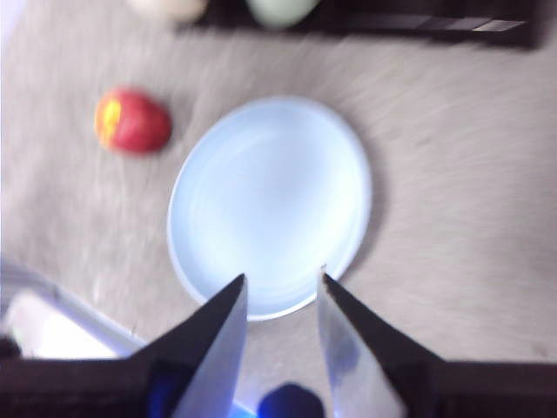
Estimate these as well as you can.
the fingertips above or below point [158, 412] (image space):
Above
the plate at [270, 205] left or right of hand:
Left
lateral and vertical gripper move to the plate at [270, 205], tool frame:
14 mm to the left, 58 mm down
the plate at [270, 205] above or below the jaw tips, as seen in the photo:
Above
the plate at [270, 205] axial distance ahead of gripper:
226 mm
